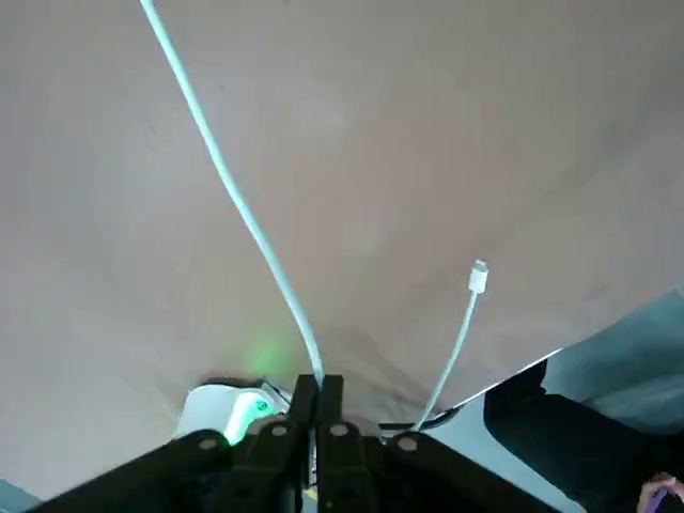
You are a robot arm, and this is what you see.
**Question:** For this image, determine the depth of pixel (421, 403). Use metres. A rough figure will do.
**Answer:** 0.56

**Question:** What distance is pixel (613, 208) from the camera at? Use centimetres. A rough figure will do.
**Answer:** 38

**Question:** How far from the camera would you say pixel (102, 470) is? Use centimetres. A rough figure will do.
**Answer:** 81

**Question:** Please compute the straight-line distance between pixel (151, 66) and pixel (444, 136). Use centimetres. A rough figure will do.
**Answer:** 28

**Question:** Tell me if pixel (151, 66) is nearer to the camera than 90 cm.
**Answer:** Yes

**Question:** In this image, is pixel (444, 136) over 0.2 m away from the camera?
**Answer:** Yes

